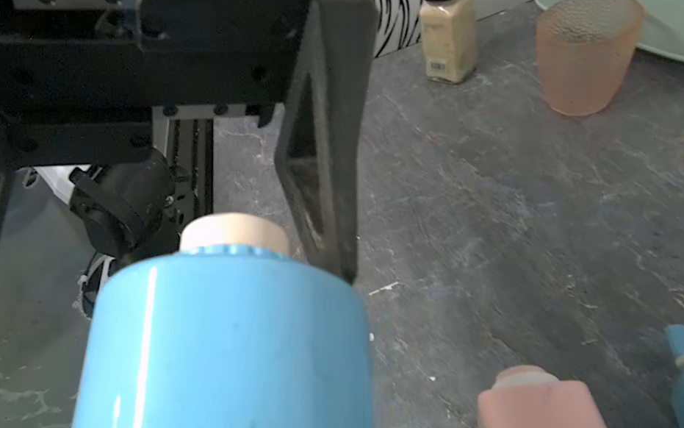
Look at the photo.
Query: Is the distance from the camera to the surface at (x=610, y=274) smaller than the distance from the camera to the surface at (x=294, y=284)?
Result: no
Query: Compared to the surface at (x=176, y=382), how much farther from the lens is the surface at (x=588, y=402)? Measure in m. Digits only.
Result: 0.215
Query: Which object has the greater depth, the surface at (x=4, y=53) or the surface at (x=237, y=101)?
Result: surface at (x=237, y=101)
